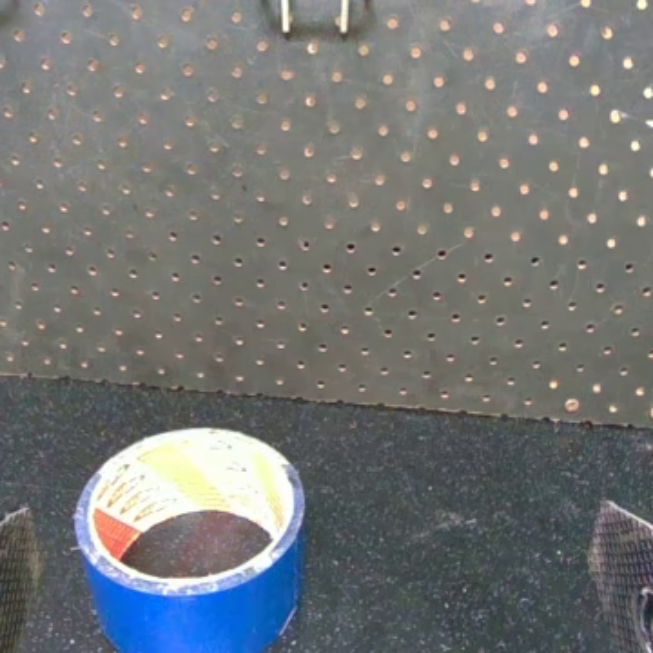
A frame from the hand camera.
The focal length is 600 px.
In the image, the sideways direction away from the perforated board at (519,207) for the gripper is left.
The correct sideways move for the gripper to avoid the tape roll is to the right.
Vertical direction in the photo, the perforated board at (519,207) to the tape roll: down.
